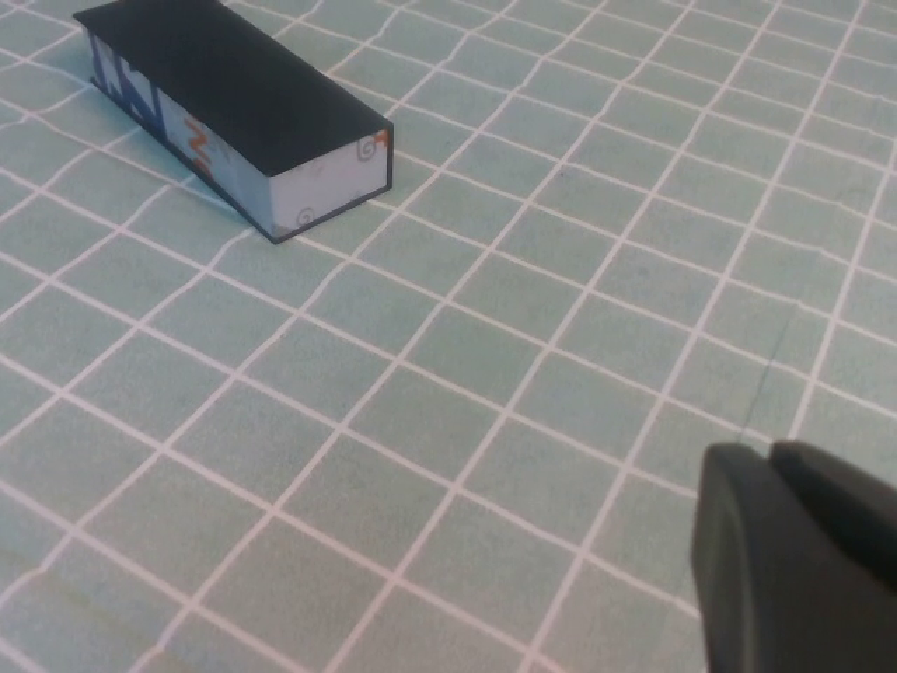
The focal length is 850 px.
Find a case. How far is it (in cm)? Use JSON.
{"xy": [240, 105], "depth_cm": 39.3}
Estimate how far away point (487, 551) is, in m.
0.288
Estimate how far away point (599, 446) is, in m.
0.321
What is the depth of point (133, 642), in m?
0.260
